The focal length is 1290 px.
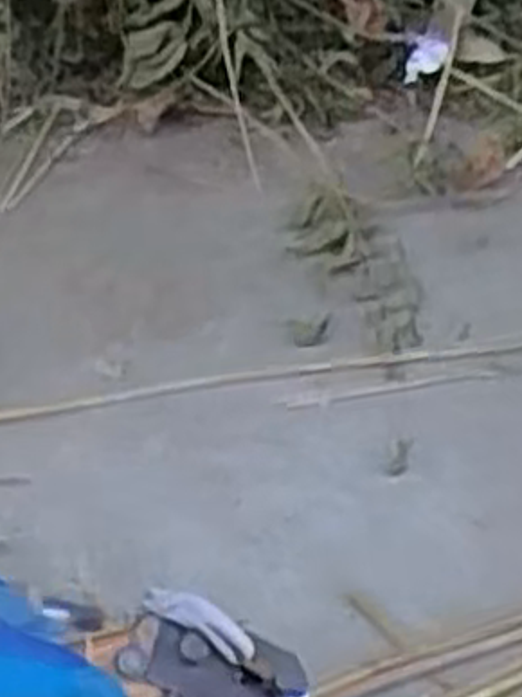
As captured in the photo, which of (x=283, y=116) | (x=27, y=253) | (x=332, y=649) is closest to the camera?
(x=332, y=649)

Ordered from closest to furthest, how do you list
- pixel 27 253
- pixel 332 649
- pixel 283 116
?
1. pixel 332 649
2. pixel 27 253
3. pixel 283 116

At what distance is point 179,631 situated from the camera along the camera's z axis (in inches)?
16.45

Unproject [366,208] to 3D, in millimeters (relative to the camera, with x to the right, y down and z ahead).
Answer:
(104, -140, 1301)

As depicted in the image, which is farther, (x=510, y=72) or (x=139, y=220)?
(x=510, y=72)

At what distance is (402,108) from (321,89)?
94 millimetres

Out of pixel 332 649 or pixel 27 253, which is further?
pixel 27 253

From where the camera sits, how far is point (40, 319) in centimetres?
118.1

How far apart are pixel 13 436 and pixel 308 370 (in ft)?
0.903

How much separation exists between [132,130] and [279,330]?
0.289 metres

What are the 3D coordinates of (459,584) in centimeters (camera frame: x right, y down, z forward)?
(15.5, 18.5, 103.6)

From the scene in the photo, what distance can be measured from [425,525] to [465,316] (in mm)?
248

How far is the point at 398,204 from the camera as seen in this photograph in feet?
4.372

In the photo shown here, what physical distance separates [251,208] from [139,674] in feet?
3.019

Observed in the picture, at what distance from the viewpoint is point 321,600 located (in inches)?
40.38

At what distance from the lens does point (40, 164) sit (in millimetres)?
1279

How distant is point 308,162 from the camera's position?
4.464 ft

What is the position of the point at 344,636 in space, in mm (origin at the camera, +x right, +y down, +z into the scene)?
(64, 223, 1012)

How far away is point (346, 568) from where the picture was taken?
41.09 inches

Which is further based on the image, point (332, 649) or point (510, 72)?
point (510, 72)

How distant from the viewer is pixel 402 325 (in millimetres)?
1218

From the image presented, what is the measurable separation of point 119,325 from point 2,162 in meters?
0.220

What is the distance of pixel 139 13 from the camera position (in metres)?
1.318
